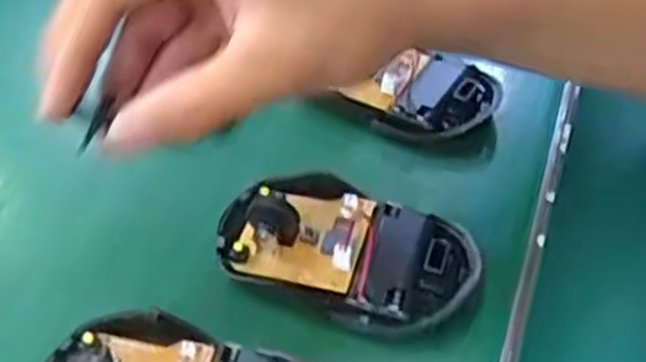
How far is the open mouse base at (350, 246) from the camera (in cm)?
30.8
